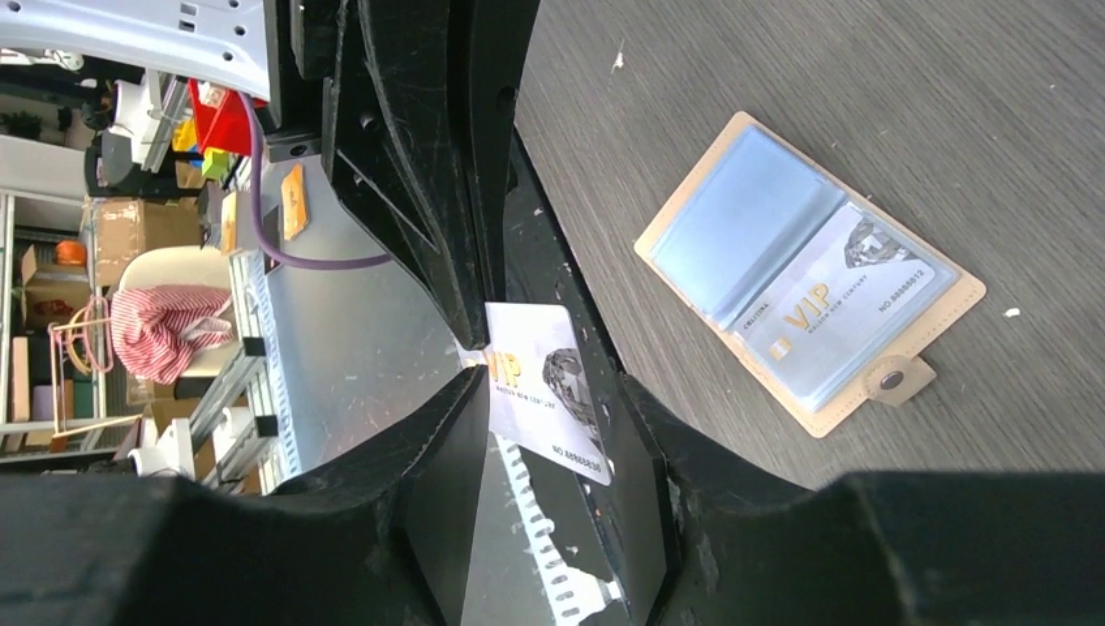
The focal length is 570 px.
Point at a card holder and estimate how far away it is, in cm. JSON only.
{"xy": [818, 287], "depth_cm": 28.5}
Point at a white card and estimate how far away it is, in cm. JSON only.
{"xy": [542, 410], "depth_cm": 17.7}
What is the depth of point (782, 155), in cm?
30.2
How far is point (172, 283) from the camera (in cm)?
146.9
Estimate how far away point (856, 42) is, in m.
0.288
